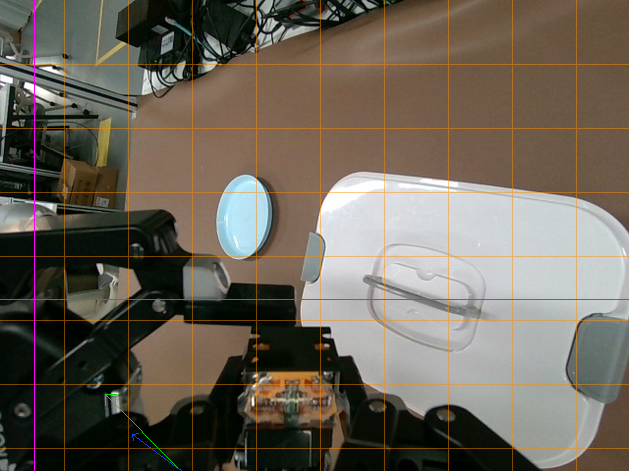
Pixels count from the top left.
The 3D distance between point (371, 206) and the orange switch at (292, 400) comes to 317mm.
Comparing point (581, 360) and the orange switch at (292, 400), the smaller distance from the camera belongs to the orange switch at (292, 400).
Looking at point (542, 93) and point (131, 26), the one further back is point (131, 26).
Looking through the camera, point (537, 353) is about 316mm away.
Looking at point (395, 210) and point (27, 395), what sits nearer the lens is point (27, 395).
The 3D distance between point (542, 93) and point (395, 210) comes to 247mm.
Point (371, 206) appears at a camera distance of 435mm.
